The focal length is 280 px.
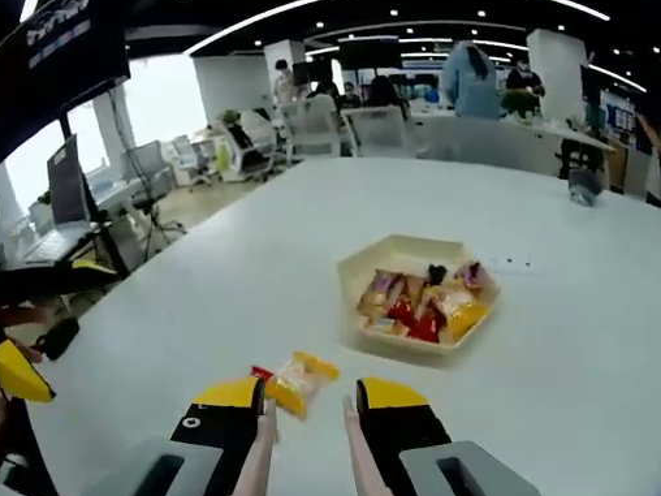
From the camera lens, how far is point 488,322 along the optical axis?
0.287 m

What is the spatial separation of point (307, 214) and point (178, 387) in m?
0.448

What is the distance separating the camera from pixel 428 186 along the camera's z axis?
26.73 inches

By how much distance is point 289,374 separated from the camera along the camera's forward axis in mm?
246

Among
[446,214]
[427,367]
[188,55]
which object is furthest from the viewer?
[188,55]

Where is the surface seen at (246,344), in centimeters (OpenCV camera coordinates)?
(-10.0, 11.7, 30.8)

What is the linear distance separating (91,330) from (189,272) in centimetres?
22.8

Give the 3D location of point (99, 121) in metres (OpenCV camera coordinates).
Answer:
(-3.722, -2.114, 2.950)

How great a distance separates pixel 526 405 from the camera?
0.185m

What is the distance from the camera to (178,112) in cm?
426.2

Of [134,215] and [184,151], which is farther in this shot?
[184,151]

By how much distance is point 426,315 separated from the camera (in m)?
0.292

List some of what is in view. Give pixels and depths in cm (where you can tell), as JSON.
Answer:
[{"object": "yellow snack packet", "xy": [302, 382], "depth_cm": 23.9}, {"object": "white worktop", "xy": [216, 307], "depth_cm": 37.1}, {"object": "beige container", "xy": [418, 290], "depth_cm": 32.5}, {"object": "dark hanging sign", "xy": [67, 27]}]

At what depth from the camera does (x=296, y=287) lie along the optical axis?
1.292ft

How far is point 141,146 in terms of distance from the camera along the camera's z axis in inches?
86.58

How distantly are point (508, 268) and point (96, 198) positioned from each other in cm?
233.1

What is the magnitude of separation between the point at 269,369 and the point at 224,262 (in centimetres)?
26.2

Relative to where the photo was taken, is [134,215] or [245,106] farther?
[245,106]
